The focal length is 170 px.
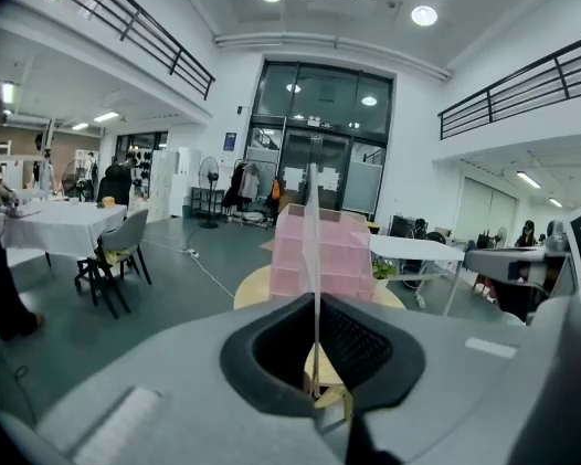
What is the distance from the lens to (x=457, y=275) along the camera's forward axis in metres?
1.12

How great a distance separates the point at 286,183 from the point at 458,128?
161.33 inches

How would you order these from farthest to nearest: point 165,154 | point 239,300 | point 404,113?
point 165,154
point 404,113
point 239,300

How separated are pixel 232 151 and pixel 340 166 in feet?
8.27

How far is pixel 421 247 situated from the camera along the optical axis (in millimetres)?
1180

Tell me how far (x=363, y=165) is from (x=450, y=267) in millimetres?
3004

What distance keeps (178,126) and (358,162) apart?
15.428 feet

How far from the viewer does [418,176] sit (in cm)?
298.5

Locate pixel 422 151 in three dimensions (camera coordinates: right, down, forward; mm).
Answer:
(2980, -1799, 2820)

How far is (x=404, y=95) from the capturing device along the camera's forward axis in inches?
100.28

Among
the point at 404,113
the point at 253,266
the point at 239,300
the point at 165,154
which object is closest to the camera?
the point at 239,300

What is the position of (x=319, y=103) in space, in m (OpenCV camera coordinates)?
(0.621, -3.042, 3.213)

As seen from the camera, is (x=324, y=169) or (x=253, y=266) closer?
(x=253, y=266)

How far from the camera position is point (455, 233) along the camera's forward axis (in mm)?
3061

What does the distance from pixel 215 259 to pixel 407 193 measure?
388.9 centimetres

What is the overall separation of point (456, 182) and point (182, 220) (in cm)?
651.0

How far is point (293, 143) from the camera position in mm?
3525

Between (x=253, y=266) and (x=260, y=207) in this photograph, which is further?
(x=260, y=207)

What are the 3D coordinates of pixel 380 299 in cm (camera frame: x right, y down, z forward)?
(32.1, 25.6, 54.4)

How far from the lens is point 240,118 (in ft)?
10.78

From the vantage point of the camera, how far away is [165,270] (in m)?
1.64

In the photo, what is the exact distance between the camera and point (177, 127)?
3505 mm
